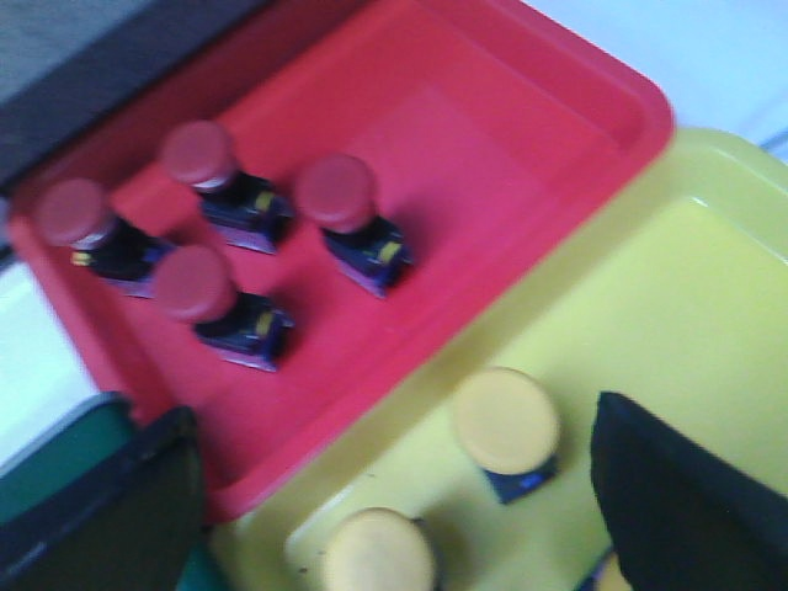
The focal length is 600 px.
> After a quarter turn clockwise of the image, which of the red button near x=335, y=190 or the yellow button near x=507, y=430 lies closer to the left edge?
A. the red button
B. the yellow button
B. the yellow button
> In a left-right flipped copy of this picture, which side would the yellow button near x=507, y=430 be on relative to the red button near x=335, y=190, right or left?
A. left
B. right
A. left
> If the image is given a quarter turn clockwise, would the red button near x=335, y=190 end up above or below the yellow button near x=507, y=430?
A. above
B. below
A. above
